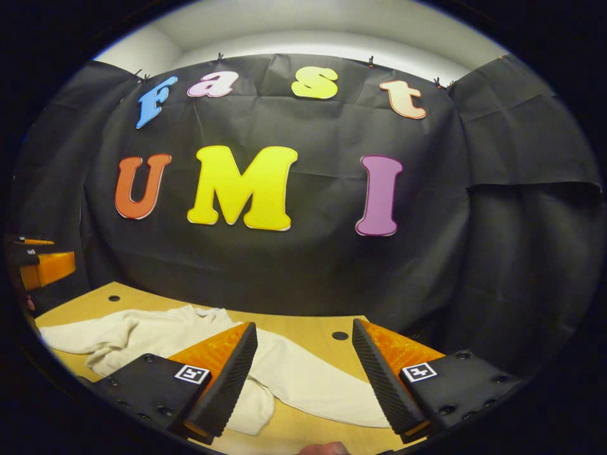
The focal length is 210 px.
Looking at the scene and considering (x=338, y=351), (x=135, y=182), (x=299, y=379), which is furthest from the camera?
(x=135, y=182)

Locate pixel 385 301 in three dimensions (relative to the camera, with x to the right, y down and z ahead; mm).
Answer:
(315, 320, 688)

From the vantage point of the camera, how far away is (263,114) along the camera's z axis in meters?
0.64

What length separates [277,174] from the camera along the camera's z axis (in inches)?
25.15

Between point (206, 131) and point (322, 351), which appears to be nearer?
point (322, 351)

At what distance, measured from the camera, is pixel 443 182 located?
0.65 metres

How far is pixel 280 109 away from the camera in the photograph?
64.5cm

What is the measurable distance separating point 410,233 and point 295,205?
1.403 ft

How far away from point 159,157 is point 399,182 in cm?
92.4

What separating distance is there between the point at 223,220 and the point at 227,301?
0.33 meters

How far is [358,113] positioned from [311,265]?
0.68 m

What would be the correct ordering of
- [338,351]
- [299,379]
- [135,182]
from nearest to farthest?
[299,379] → [338,351] → [135,182]

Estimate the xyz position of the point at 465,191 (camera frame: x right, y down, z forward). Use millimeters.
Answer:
(662, -175, 622)

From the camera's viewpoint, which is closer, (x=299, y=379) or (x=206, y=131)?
(x=299, y=379)

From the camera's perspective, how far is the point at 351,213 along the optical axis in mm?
654

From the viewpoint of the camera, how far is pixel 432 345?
60.0 cm

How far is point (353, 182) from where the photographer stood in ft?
2.13

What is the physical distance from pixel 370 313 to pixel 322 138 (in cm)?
76.4

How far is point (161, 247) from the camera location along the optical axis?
62.4 cm

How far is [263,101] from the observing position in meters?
0.64

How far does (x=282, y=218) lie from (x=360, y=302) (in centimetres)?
45.9

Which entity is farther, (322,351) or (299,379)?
(322,351)

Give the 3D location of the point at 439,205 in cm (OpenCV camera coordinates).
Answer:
(52.7, -10.2, 65.5)
